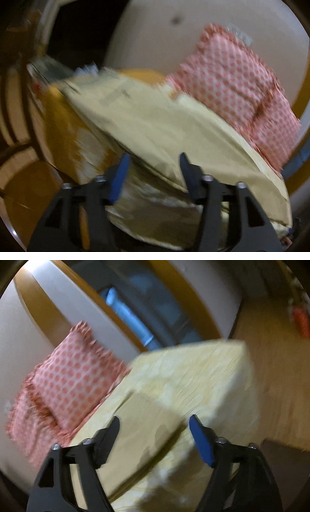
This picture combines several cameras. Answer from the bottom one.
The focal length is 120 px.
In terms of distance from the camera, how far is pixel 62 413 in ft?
1.29

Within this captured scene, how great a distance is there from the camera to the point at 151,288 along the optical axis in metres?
1.07

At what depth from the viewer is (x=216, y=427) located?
114 mm

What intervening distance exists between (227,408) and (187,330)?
60.02 inches

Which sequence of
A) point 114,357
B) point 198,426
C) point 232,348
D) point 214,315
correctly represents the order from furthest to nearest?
1. point 214,315
2. point 114,357
3. point 232,348
4. point 198,426

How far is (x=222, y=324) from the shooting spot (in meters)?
1.61

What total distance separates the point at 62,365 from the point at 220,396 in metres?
0.55

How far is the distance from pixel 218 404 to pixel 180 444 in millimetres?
62

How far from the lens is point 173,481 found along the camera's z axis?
95 mm

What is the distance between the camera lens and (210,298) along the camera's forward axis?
1410 mm

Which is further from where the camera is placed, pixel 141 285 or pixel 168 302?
pixel 168 302

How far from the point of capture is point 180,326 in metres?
1.34

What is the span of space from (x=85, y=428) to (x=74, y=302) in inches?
28.71

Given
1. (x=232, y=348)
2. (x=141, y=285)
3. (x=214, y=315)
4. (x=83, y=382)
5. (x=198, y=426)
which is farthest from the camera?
(x=214, y=315)

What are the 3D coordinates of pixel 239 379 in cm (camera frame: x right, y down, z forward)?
(11.6, -1.0, 13.3)

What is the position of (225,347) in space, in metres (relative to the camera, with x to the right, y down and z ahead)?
(0.123, -0.067, 0.175)

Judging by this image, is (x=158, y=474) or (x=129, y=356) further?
(x=129, y=356)

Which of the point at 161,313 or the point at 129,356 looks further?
the point at 161,313

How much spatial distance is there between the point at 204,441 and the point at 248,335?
212.8 cm

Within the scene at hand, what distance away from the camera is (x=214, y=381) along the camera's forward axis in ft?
0.48

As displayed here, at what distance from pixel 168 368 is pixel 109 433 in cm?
20.6

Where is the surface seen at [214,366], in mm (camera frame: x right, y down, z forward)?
(92, -32, 165)

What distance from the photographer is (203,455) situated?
2.65 inches
